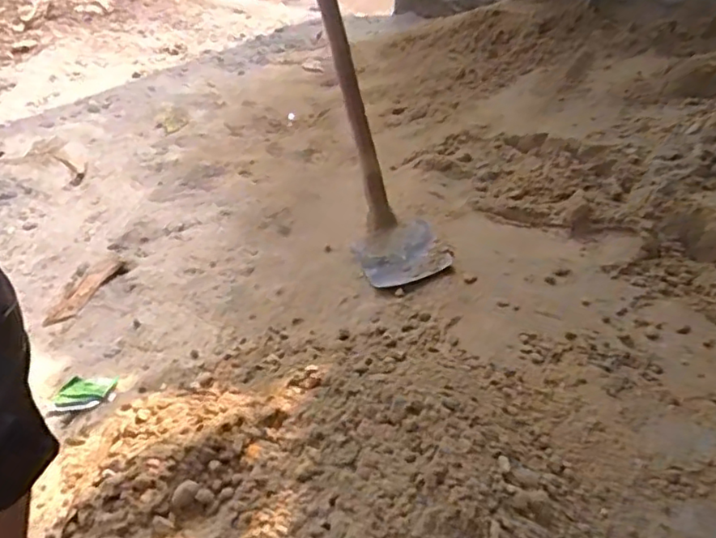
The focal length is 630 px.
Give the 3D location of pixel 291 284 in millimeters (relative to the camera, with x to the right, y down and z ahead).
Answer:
(-127, 30, 1220)

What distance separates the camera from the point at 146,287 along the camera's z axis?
1224 millimetres

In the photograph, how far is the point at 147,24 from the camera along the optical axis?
2.628m

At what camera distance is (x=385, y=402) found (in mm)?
837

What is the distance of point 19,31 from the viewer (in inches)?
95.68

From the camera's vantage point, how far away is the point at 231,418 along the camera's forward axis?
892 millimetres

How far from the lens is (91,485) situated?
33.08 inches

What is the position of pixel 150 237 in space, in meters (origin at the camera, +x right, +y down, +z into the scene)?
(-0.452, -0.068, 1.376)

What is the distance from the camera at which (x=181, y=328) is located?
3.704 feet

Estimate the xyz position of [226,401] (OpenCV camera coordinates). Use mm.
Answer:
(-192, 194, 924)

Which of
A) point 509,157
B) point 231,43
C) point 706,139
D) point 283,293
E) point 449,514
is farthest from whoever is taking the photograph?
point 231,43

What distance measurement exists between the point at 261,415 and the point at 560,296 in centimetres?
56.8

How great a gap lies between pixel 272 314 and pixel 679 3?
2.247 m

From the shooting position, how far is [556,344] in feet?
3.323

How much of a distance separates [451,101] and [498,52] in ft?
1.150

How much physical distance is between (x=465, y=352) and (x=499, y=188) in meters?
0.551

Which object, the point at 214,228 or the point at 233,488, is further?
the point at 214,228

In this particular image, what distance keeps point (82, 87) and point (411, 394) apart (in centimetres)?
184.3

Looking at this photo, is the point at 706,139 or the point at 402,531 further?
the point at 706,139

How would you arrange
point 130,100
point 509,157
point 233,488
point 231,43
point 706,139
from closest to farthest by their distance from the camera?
point 233,488, point 706,139, point 509,157, point 130,100, point 231,43

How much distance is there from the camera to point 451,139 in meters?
1.620

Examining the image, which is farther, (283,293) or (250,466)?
(283,293)

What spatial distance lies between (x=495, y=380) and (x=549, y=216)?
507mm
